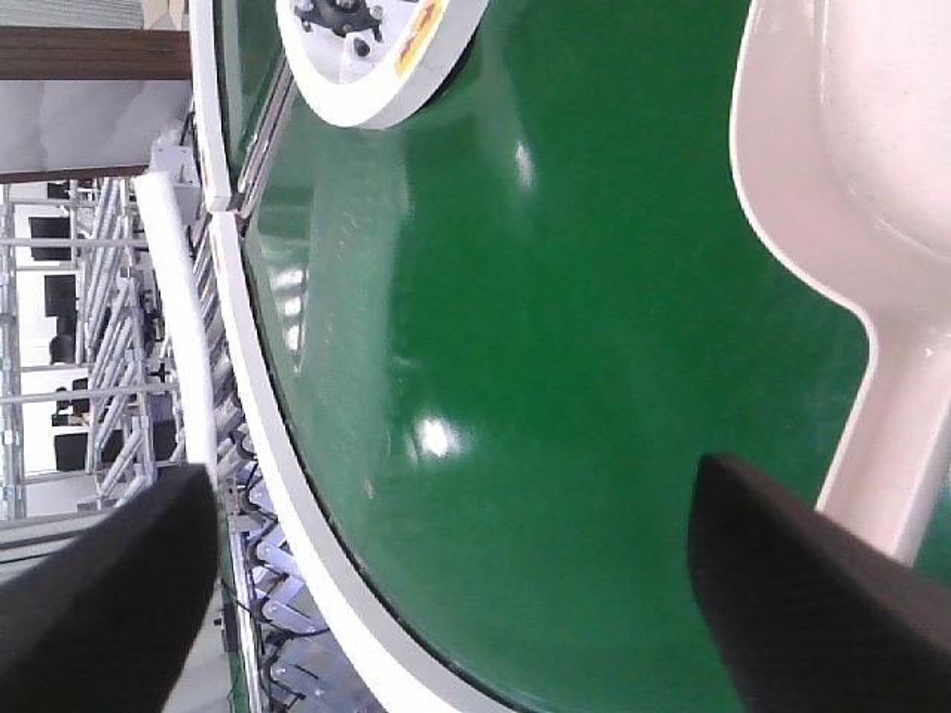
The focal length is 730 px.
Input: Distance between end-effector fingertips and the handle at 893,456?
Output: Approximately 0.179 m.
